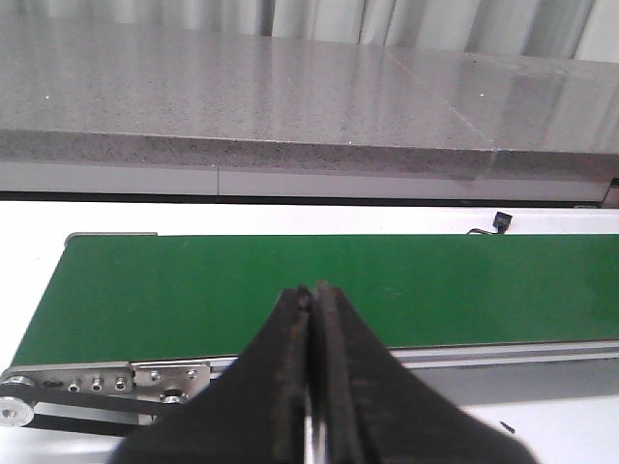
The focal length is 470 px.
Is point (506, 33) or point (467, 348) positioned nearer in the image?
point (467, 348)

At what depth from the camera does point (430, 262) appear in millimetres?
453

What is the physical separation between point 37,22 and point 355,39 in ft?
2.364

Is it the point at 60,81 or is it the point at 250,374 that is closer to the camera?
the point at 250,374

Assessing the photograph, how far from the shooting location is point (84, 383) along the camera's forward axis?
31.4 centimetres

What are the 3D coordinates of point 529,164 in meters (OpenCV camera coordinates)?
(0.311, -0.065, 0.677)

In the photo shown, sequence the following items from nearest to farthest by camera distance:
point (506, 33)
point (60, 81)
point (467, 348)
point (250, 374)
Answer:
1. point (250, 374)
2. point (467, 348)
3. point (60, 81)
4. point (506, 33)

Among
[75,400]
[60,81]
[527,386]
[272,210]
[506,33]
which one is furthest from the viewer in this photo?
[506,33]

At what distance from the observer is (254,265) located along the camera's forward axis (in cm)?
42.5

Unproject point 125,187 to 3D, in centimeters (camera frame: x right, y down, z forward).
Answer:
(-24.0, -3.1, 61.7)

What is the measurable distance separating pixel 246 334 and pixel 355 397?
294 millimetres

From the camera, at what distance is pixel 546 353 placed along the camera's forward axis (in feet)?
1.261

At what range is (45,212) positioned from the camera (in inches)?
22.92

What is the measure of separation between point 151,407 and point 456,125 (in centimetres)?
58.8

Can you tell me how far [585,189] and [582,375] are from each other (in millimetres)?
382

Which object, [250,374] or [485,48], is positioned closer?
[250,374]

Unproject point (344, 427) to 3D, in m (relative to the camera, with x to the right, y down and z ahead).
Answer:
(0.005, 0.031, 0.068)

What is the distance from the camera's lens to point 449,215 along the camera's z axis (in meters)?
0.678

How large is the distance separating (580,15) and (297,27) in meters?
0.764

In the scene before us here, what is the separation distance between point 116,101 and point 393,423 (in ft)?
2.246

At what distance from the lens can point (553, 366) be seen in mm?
446

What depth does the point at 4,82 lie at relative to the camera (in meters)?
0.673

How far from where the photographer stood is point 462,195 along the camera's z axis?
27.69 inches
